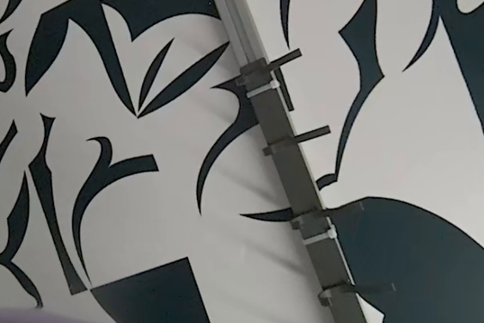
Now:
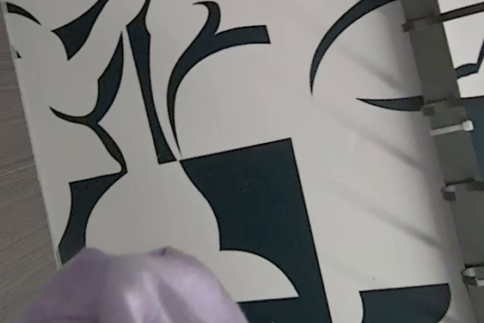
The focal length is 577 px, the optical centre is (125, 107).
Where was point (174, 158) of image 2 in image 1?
[85, 288]
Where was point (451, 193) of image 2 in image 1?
[326, 298]
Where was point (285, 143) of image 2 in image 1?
[183, 262]
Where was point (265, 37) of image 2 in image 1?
[153, 165]
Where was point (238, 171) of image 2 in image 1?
[145, 294]
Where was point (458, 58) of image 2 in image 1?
[317, 171]
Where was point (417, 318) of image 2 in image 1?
out of view
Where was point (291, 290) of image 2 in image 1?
out of view
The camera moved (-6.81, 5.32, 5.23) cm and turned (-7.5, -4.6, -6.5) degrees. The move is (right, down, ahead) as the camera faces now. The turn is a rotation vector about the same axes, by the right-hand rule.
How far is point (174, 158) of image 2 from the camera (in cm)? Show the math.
In image 1: (85, 288)
Lens distortion: small, but non-square pixels can throw off triangulation
Estimated depth ≈ 69.4 cm
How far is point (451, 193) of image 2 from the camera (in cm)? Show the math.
In image 1: (326, 298)
Lens distortion: small, but non-square pixels can throw off triangulation
Estimated depth ≈ 52.8 cm
